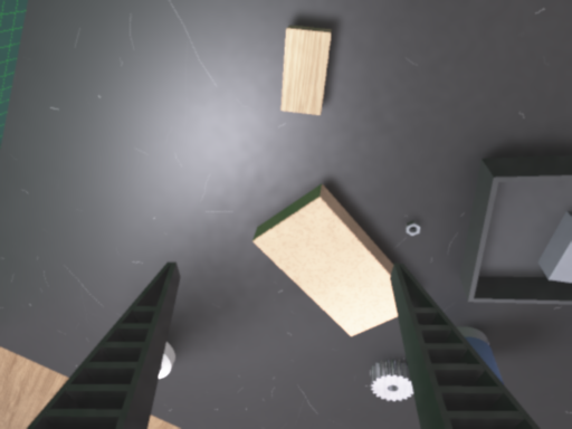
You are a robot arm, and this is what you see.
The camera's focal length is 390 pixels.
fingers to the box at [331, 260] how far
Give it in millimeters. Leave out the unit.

277

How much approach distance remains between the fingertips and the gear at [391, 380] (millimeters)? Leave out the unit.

138

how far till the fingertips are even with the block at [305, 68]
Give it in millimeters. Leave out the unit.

224

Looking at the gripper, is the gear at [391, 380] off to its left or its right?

right

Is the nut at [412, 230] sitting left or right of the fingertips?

right

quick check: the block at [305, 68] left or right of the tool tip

right

